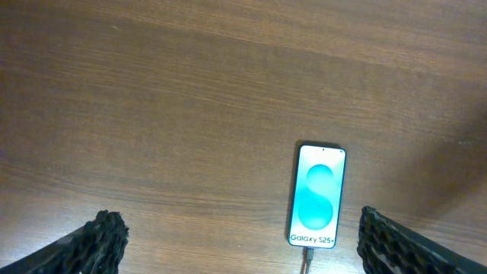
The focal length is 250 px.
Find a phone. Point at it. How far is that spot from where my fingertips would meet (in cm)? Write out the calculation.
Where the fingertips would meet: at (241, 225), depth: about 9.5 cm
Phone: at (322, 158), depth: about 38.1 cm
Forward = object depth - fingertip depth = 38.1 - 9.5 = 28.6 cm
Right of the fingertips: about 12.2 cm
Down from the fingertips: about -0.1 cm
Straight-line distance = sqrt(forward^2 + right^2 + down^2) = sqrt(28.6^2 + 12.2^2 + (-0.1)^2) = 31.1 cm
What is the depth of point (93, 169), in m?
0.365
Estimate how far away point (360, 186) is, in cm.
39.6
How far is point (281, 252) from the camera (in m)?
0.387
